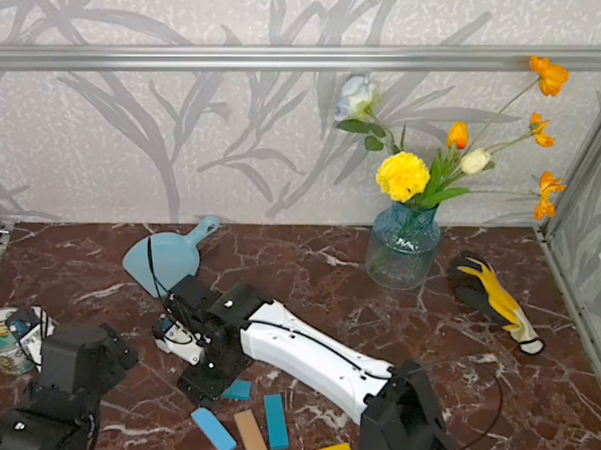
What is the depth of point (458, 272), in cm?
113.4
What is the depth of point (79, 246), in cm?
121.2
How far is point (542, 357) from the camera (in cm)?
103.5
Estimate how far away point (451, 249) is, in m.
1.20
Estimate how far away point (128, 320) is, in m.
1.09
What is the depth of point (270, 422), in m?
0.94
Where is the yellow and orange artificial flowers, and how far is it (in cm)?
(418, 165), 89.2 cm
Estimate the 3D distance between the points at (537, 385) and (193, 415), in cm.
58.9
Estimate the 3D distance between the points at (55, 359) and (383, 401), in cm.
33.8
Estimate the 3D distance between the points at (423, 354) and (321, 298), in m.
0.21
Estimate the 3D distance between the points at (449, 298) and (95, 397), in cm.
73.0
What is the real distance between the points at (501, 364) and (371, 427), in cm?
53.7
